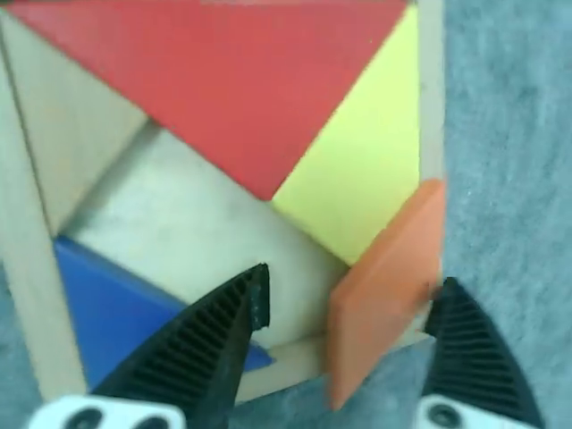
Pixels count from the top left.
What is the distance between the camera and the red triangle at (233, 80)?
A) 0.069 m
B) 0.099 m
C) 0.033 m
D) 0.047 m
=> B
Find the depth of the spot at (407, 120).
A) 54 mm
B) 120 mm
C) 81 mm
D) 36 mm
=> B
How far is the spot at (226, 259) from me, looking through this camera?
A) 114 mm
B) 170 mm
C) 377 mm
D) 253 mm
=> A
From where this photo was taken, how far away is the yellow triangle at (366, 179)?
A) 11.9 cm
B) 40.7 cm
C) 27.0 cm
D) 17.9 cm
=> A
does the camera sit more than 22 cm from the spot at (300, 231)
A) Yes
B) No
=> B
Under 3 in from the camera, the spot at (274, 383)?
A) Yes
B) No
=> B
